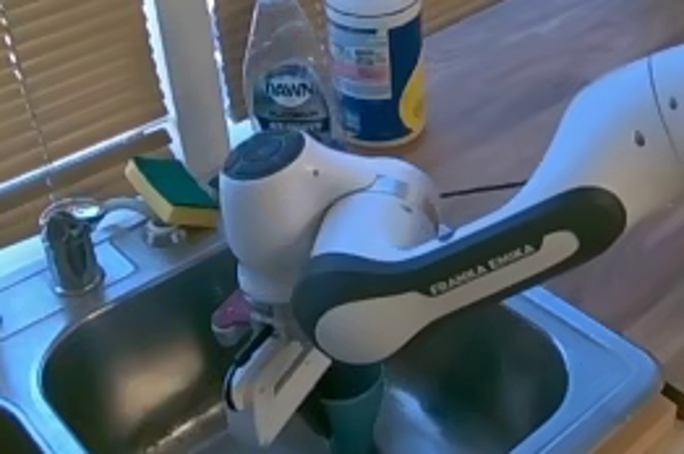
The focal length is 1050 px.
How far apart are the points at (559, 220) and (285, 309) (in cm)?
27.9
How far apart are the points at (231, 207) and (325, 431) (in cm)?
30.3
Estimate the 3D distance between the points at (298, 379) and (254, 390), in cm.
6.8
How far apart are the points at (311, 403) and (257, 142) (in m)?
0.28
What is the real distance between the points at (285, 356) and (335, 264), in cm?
18.4
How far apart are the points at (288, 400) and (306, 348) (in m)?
0.05
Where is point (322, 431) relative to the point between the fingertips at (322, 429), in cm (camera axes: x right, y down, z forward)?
0.2, -0.3, -1.6
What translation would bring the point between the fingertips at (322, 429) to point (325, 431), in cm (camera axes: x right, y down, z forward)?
0.5, -0.3, -1.6
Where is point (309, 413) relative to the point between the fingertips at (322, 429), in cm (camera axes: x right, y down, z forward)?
-0.8, -2.6, -3.3
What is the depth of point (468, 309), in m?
0.77
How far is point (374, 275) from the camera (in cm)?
75.9
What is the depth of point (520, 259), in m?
0.75
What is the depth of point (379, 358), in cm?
78.9
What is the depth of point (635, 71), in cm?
76.9
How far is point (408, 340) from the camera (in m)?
0.78
